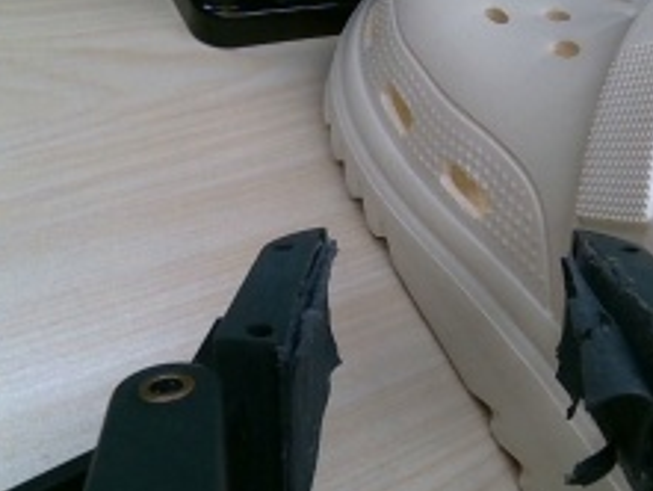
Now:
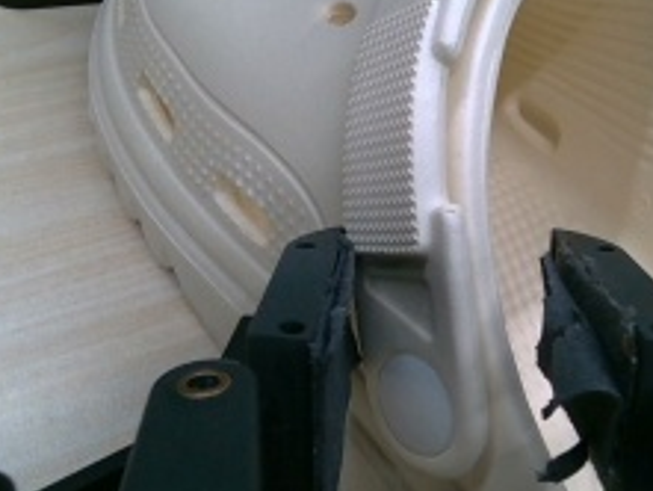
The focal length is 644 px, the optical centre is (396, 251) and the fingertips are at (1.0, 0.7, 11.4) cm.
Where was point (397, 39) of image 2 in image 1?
[650, 65]
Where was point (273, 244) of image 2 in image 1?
[488, 217]
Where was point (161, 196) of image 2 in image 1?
[389, 178]
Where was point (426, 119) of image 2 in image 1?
out of view
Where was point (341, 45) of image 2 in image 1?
[568, 73]
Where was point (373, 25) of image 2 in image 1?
[624, 53]
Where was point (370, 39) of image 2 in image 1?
[622, 64]
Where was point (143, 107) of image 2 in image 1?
[383, 109]
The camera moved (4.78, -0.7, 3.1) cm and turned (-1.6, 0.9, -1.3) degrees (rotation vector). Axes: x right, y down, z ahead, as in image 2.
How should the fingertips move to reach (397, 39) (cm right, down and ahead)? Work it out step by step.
In image 1: (650, 65)
Lens distortion: small
Corrected for the turn = (650, 65) rotated by (1.6, -0.9, 1.3) degrees = (645, 52)
Disparity in x = 645 - 397 = 248 px
Pixels from centre = 645 - 396 = 249 px
Depth = (focal length * move right - pixels from centre * move ahead) / disparity = (644 * 4.78 - 249 * 3.1) / 248 = (3078.32 - 771.9) / 248 = 2306.42 / 248 = 9.3 cm
Right of the camera = (x - centre x) * depth / focal length = (397 - 396) * 9.3 / 644 = 0.0 cm
Down from the camera = (y - centre y) * depth / focal length = (39 - 251) * 9.3 / 644 = -3.1 cm
Offset = (right, down, depth) - fingertips = (0.0, -3.1, 9.3) - (1.0, 0.7, 11.4) = (-1.0, -3.8, -2.1) cm
Between the fingers? no
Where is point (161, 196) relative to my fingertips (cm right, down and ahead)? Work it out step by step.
In image 1: (389, 178)
Lens distortion: small
Corrected for the turn = (389, 178) rotated by (1.6, -0.9, 1.3) degrees = (381, 159)
Disparity in x = 381 - 161 = 220 px
Pixels from centre = 381 - 396 = -15 px
Depth = (focal length * move right - pixels from centre * move ahead) / disparity = (644 * 4.78 - (-15) * 3.1) / 220 = (3078.32 - (-46.5)) / 220 = 3124.82 / 220 = 14.2 cm
Right of the camera = (x - centre x) * depth / focal length = (161 - 396) * 14.2 / 644 = -5.2 cm
Down from the camera = (y - centre y) * depth / focal length = (196 - 251) * 14.2 / 644 = -1.2 cm
Offset = (right, down, depth) - fingertips = (-5.2, -1.2, 14.2) - (1.0, 0.7, 11.4) = (-6.2, -1.9, 2.8) cm
Between the fingers? no
